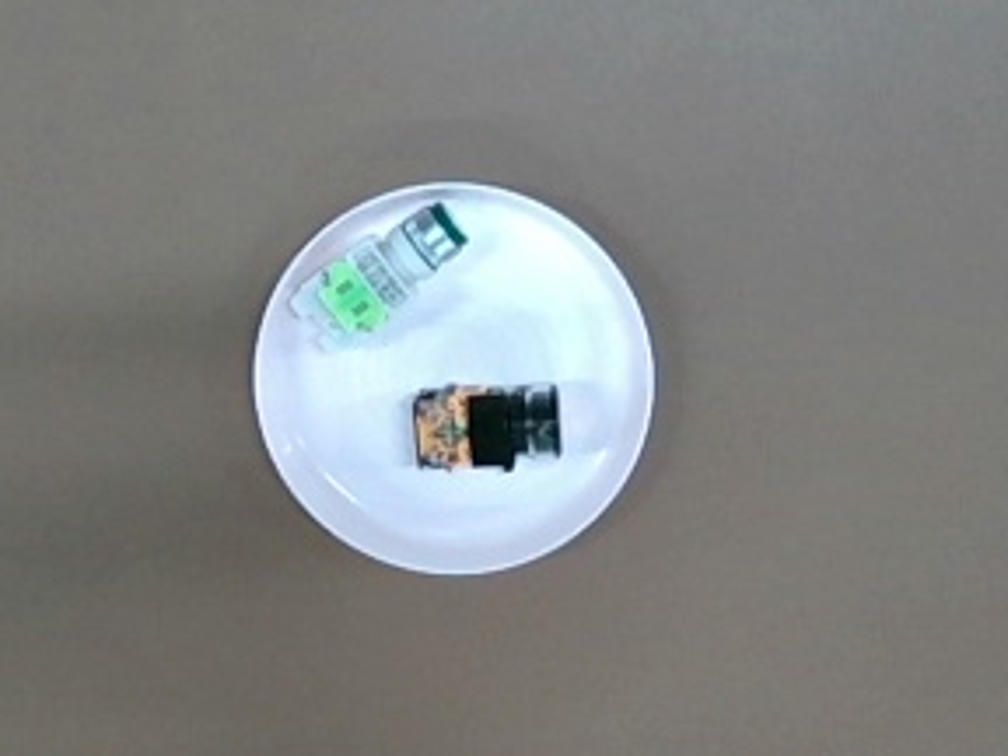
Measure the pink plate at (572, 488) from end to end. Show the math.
True size ≈ 18.7 cm
Opposite edges: (253, 379), (656, 379)
Apparent size = 656 − 253 = 403 px
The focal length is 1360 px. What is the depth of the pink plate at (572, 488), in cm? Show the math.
Distance = focal length × true size / apparent size = 1360 × 18.7 / 403 = 63.1 cm
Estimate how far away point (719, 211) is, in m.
0.629
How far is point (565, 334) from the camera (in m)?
0.637
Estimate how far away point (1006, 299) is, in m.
0.632
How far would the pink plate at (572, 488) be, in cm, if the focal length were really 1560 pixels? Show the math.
Distance = focal length × true size / apparent size = 1560 × 18.7 / 403 = 72.4 cm
